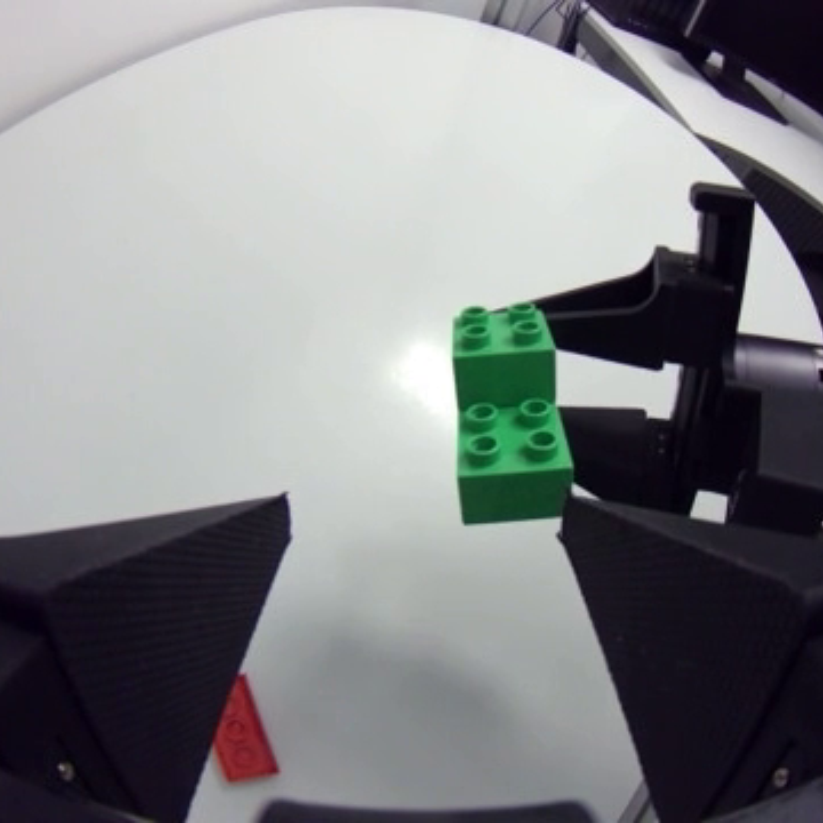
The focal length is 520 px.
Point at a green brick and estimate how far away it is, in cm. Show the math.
Location: (515, 460)
Edge pixels: (458, 465), (570, 455)
Size in the image = √((570 - 458)² + (465 - 455)²) = 112 px
Physical size ≈ 3.1 cm
Distance = focal length · physical size / size in the image = 520 · 3.1 / 112 = 14.4 cm
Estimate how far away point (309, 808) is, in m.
0.216
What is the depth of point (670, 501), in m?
0.192
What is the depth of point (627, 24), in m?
1.011
